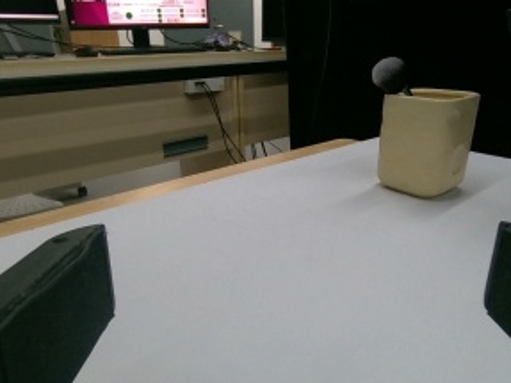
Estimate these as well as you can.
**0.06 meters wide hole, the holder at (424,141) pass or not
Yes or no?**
no

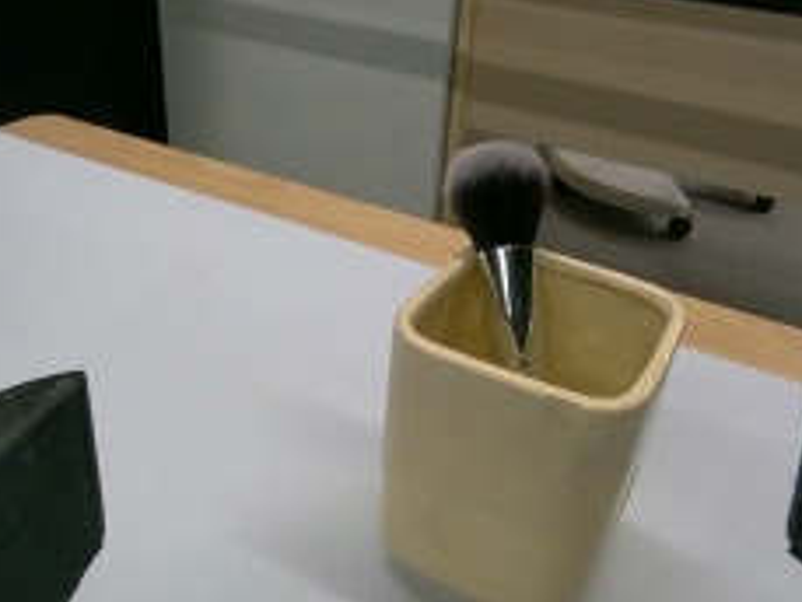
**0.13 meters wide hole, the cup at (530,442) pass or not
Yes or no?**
yes

